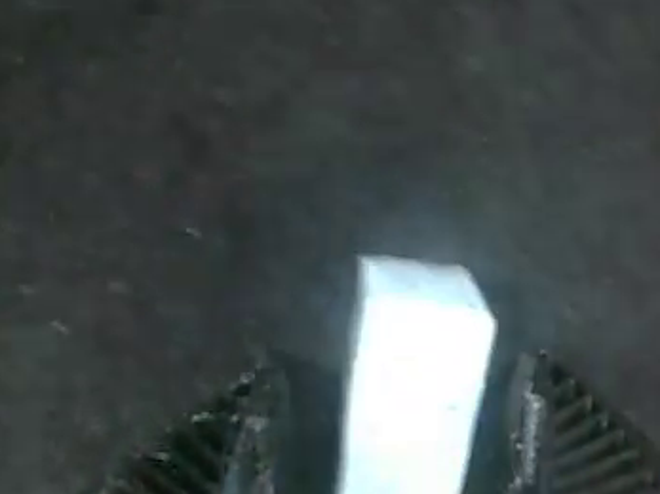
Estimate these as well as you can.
Let me know the depth of the blue eraser at (406, 462). Round it.

~12 cm.

Please compute the straight-line distance between the blue eraser at (406, 462) and the surface at (250, 42). Round it.

~6 cm.

From where this photo was taken, how far away is the surface at (250, 42)? Round it.

~11 cm.

Depth of the surface at (141, 348) from the viewer? Round it.

~13 cm.

What's the range from the camera to the surface at (394, 282)? Round it.

~12 cm.

